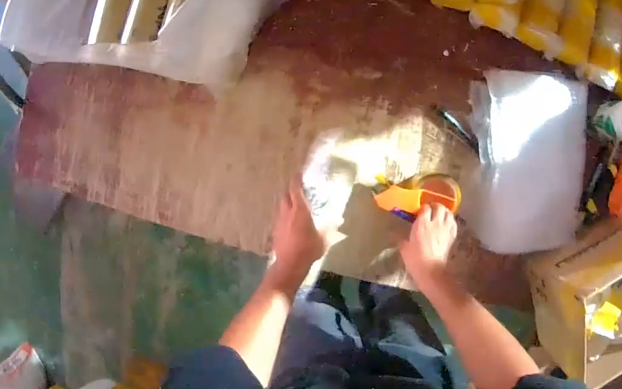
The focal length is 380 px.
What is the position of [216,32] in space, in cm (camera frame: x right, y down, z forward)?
(-15.4, -25.8, 54.9)

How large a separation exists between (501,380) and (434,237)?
263 millimetres

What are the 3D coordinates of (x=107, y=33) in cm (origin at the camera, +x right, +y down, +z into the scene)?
(-39.2, -30.3, 59.1)

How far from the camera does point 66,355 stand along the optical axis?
1.71 metres

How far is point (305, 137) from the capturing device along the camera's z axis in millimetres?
686

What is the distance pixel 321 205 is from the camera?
0.61 meters

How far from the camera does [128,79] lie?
27.06 inches

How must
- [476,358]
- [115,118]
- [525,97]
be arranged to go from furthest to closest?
[115,118], [525,97], [476,358]

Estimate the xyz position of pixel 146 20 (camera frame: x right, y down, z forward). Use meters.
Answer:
(-0.305, -0.316, 0.587)

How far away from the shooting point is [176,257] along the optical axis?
1552 millimetres

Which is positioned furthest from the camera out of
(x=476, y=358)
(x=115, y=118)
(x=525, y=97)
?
(x=115, y=118)

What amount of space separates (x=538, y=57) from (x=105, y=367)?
7.407ft

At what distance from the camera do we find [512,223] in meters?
0.64

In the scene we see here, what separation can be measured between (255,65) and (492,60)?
1.499 ft

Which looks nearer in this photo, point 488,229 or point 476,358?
point 476,358

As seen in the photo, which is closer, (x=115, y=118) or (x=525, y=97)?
(x=525, y=97)

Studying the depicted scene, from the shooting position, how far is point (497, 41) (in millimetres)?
624

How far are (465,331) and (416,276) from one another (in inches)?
4.58

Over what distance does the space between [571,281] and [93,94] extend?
102.8cm

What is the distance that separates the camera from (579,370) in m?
0.51

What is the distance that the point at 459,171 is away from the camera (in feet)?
2.23

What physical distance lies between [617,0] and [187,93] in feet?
3.00
